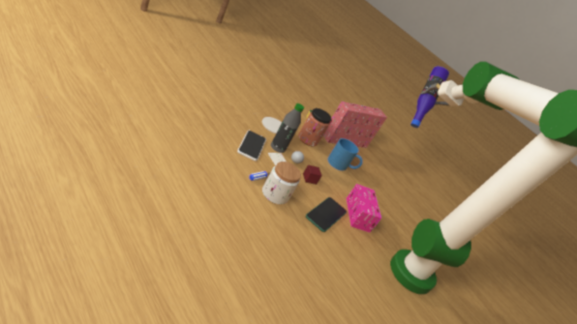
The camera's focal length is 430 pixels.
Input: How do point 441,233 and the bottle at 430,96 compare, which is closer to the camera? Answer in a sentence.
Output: Of the two, point 441,233 and the bottle at 430,96, the one nearest the camera is point 441,233.
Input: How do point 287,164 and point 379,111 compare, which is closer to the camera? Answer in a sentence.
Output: Of the two, point 287,164 and point 379,111, the one nearest the camera is point 287,164.
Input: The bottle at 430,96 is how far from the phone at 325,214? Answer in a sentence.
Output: The actual distance between the phone at 325,214 and the bottle at 430,96 is close to 1.9 ft.
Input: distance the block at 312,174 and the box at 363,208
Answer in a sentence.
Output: Measured in 3D, the distance from the block at 312,174 to the box at 363,208 is 0.7 ft.
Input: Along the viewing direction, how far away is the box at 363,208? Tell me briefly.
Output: The box at 363,208 sits 4.2 ft from the camera.
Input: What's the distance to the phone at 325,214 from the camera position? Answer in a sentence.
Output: Seen from the camera, the phone at 325,214 lies at a depth of 4.3 ft.
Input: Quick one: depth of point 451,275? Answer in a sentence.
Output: The distance from the camera to point 451,275 comes out to 4.4 ft.
